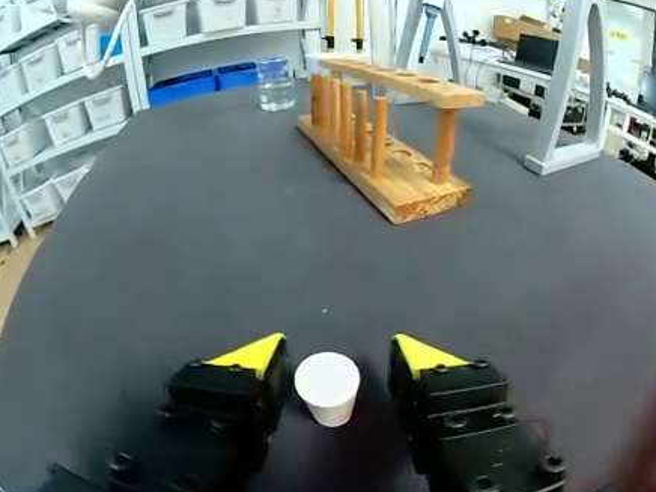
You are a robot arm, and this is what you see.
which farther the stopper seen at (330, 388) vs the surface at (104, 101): surface at (104, 101)
